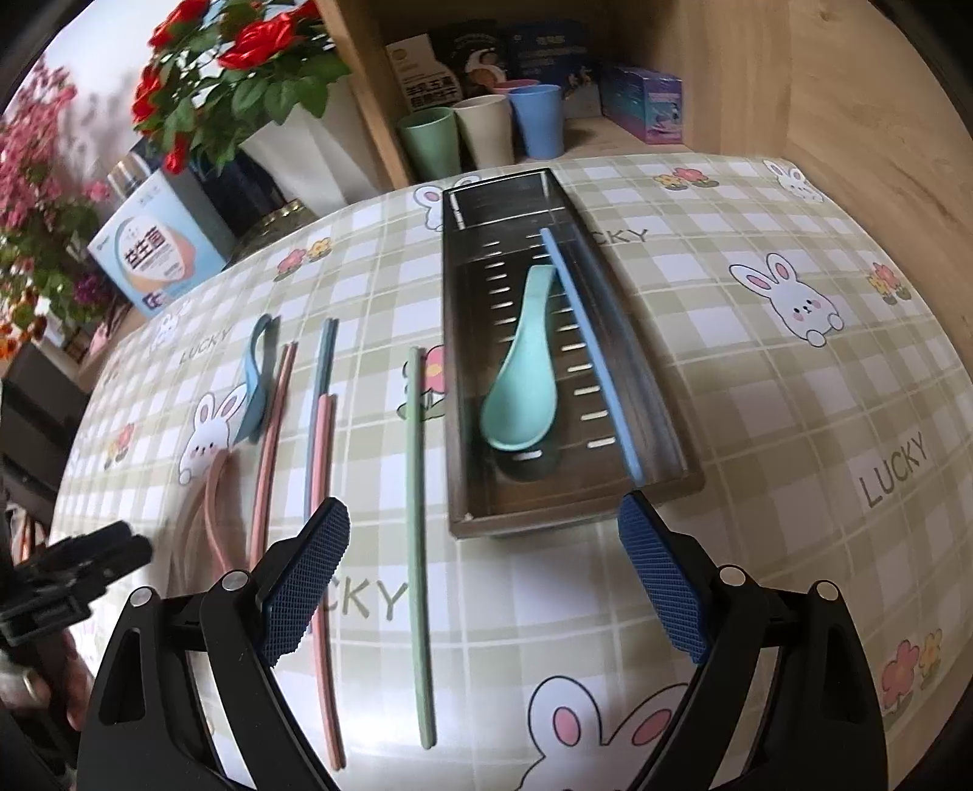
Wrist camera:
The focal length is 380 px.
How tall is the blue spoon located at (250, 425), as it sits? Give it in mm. 22 mm
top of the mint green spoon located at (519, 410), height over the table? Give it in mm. 19 mm
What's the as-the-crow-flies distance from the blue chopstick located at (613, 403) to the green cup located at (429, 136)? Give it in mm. 374 mm
